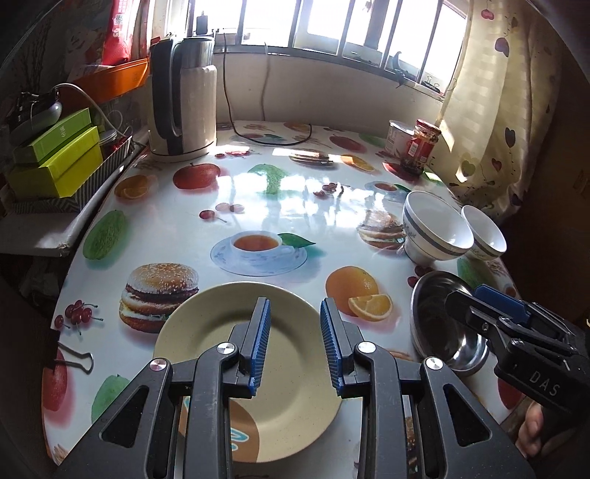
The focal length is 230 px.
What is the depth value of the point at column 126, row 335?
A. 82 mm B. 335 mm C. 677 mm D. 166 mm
D
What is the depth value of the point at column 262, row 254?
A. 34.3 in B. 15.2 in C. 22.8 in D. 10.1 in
D
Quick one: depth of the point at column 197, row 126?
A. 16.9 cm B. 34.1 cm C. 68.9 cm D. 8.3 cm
B
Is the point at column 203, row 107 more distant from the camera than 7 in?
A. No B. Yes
B
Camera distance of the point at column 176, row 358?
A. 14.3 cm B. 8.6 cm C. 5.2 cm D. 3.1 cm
A
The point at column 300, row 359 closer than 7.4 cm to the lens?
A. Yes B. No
B
